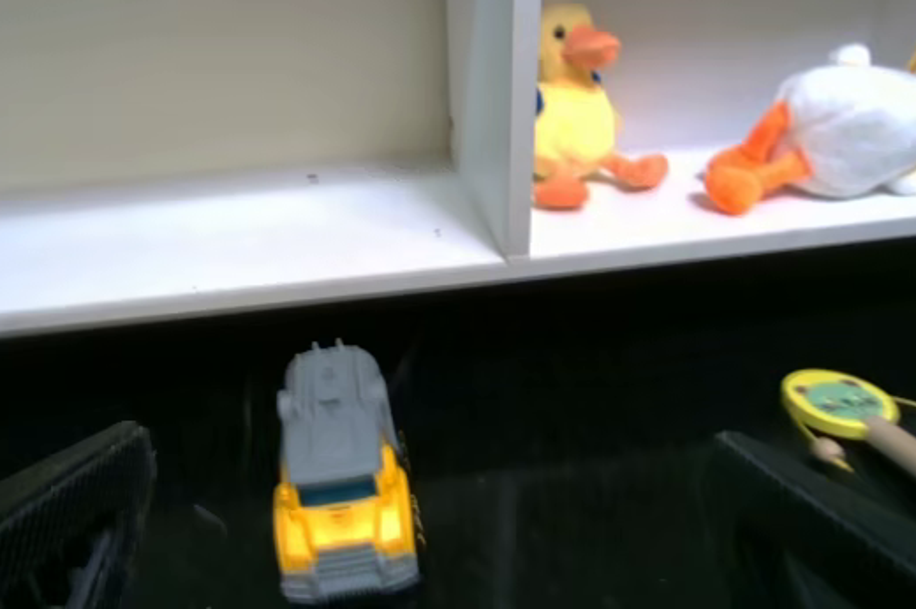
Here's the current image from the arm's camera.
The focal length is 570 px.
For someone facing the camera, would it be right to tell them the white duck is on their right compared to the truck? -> No.
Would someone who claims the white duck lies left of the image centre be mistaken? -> Yes.
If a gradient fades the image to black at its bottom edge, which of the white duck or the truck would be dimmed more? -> The truck.
